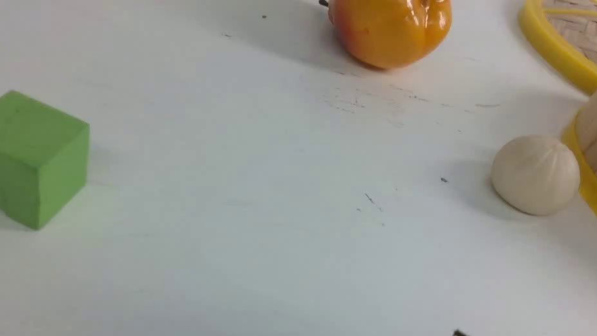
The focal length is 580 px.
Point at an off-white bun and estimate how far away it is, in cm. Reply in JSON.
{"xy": [535, 172], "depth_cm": 34.9}
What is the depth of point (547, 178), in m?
0.349
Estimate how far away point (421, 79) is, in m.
0.439
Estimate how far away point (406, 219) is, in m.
0.321
